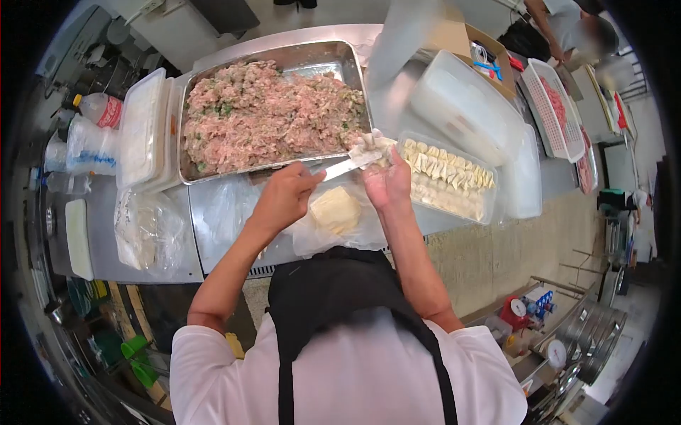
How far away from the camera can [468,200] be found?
51.3cm

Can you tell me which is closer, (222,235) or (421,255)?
(421,255)

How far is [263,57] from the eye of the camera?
44.6cm

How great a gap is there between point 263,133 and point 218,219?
0.796 feet

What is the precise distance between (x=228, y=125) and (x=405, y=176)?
403 millimetres

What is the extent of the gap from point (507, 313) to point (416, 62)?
187.8 cm

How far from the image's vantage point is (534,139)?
0.502 metres

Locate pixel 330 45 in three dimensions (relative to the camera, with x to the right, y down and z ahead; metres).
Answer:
(-0.025, -0.433, 0.445)

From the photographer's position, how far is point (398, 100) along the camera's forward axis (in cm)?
56.0

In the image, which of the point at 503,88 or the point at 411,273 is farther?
the point at 503,88

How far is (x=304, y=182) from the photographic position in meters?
0.327

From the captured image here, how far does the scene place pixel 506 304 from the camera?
1279 mm

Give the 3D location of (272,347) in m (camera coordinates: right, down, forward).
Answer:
(-0.078, 0.158, 0.209)

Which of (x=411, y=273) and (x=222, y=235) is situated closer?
(x=411, y=273)

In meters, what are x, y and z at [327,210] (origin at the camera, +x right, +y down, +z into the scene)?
(-0.028, -0.003, 0.480)

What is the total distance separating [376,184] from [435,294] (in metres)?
0.222

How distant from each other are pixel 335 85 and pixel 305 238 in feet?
1.177

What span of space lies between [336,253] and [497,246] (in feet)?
6.039

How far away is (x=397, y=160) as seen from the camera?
1.129 feet

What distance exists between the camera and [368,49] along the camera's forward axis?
48.7 cm

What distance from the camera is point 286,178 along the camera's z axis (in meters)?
0.303
